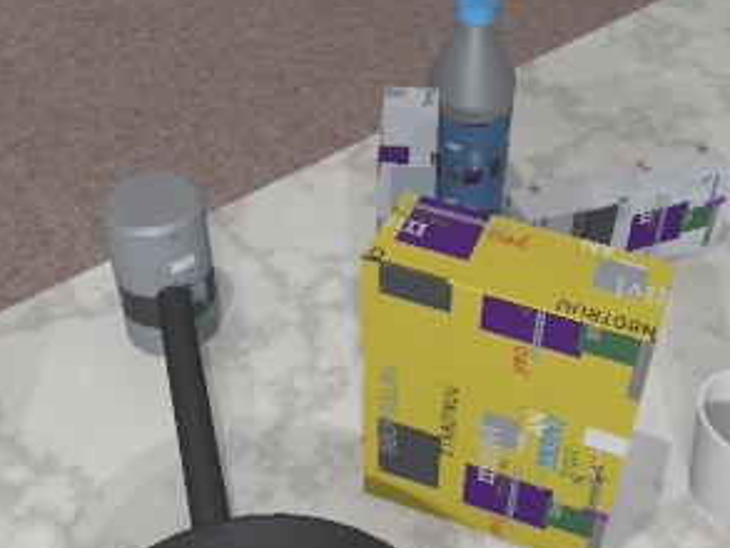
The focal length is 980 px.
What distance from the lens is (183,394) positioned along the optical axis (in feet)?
2.085

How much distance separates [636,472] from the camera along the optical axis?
0.656 meters

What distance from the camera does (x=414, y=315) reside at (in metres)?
0.518

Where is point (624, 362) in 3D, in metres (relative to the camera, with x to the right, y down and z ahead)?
(0.128, 0.044, 0.479)

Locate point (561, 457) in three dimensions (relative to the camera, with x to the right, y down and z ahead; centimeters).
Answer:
(11.0, 10.2, 54.7)

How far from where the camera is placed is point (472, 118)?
2.358ft

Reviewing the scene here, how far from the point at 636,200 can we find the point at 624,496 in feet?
0.727

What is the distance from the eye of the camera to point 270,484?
0.659m

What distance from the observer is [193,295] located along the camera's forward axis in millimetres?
702

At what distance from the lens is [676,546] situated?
61.7 cm

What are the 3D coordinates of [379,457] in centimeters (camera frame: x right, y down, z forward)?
(1.0, 11.1, 61.8)

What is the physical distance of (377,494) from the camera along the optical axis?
25.46 inches

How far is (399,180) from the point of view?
65.1 cm
